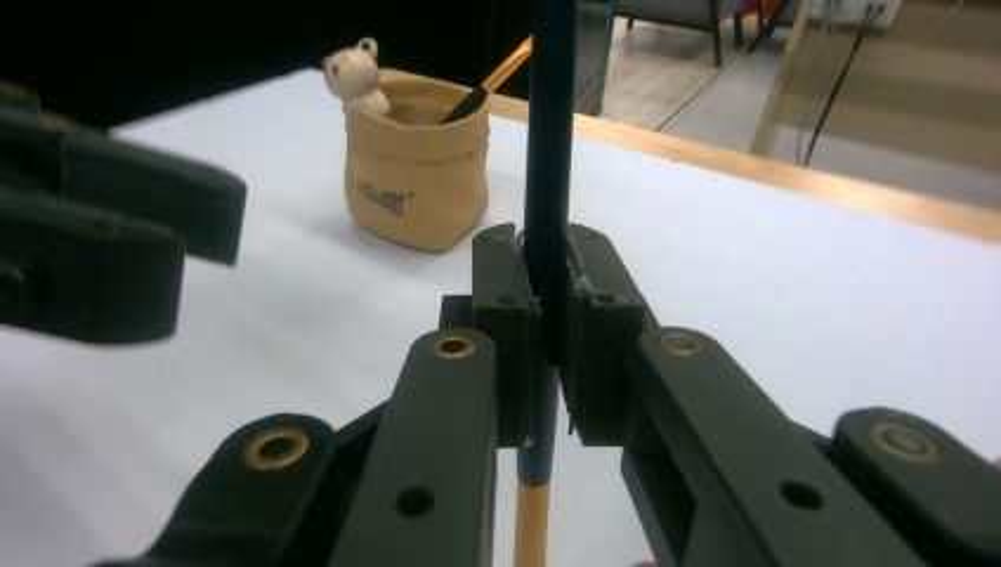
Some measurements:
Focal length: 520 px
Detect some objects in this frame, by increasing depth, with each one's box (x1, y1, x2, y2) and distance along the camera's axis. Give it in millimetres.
- white bear figurine: [323, 38, 390, 116], 252 mm
- wooden-handled brush: [441, 35, 534, 123], 262 mm
- brown fabric pot: [345, 73, 489, 250], 268 mm

